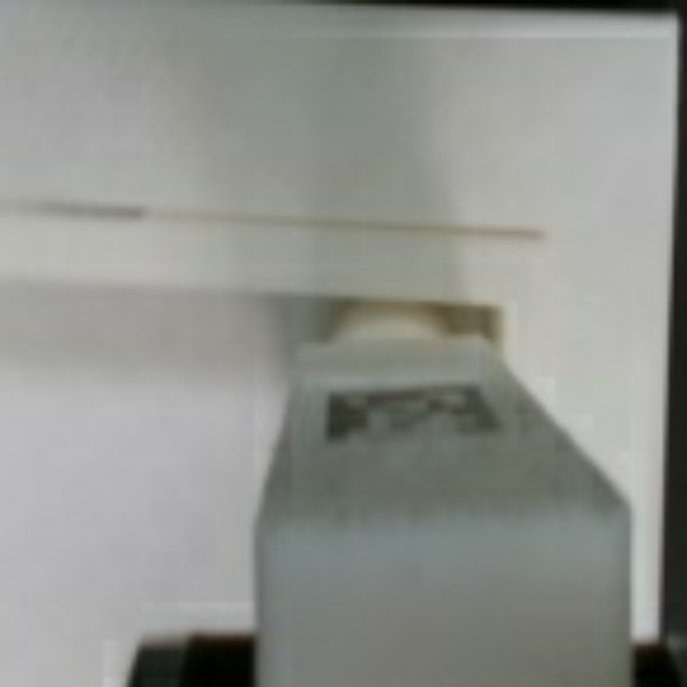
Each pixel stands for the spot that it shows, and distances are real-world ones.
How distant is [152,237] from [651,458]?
0.087 meters

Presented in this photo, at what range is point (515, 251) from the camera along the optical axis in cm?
12.2

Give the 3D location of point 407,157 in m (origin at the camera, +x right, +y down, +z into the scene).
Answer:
(0.010, -0.017, 0.122)

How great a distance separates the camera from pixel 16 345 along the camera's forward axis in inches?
6.22

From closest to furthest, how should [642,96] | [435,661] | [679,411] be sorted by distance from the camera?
[435,661] < [642,96] < [679,411]

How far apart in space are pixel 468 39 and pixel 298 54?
2.8cm

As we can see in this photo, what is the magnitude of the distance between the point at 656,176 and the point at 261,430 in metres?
0.081

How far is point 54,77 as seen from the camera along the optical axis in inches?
4.94

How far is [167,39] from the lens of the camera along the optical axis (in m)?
0.123

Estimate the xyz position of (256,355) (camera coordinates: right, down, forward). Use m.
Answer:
(-0.018, 0.001, 0.154)

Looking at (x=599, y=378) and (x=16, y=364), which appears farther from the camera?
(x=16, y=364)

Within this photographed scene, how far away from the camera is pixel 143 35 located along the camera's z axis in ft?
0.404

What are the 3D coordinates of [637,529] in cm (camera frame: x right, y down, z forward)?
(5.0, 1.8, 12.5)

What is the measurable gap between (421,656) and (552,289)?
68mm

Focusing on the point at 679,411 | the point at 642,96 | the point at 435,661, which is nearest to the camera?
the point at 435,661

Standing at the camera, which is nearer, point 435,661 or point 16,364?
point 435,661

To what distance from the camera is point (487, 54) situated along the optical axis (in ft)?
0.390

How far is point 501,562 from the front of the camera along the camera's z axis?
0.064 meters

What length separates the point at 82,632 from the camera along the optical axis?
0.537 feet

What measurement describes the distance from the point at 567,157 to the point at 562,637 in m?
0.066

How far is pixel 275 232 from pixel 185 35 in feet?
0.076

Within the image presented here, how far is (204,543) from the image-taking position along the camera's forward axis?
159 millimetres

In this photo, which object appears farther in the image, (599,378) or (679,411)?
(679,411)
